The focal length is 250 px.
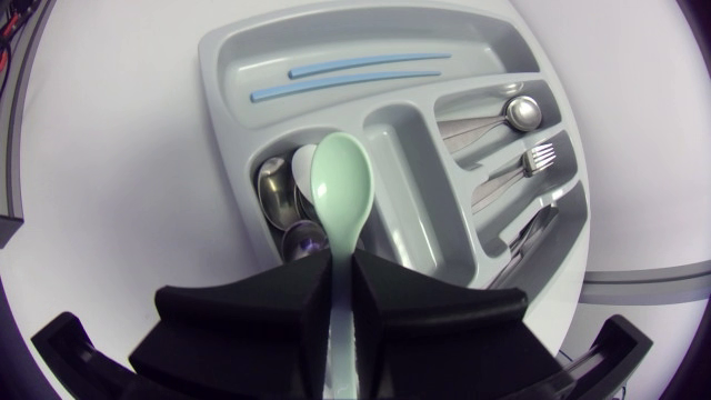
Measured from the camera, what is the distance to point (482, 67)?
0.25 metres

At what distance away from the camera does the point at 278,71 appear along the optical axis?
0.17 metres

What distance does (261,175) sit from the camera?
131 mm

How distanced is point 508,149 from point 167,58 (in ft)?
1.02

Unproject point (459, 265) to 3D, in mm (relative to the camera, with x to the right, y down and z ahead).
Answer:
(78, 53, 155)

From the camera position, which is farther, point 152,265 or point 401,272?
point 152,265

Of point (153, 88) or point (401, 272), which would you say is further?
point (153, 88)

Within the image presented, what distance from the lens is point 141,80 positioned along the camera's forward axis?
0.13 meters

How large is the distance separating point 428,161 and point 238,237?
12.9 cm

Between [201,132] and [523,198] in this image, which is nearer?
[201,132]

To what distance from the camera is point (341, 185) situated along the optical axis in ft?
0.32

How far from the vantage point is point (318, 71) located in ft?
0.58

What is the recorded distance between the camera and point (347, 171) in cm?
9.8

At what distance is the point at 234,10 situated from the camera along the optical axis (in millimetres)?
166

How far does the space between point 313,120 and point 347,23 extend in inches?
3.77

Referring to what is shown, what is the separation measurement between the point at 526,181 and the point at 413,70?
0.18 m

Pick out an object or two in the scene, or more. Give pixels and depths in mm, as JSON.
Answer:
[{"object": "mint-green spoon", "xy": [341, 191], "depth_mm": 97}, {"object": "grey drawer tray", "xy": [222, 56], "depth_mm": 132}]

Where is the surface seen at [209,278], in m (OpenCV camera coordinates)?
(-0.085, 0.057, 0.134)
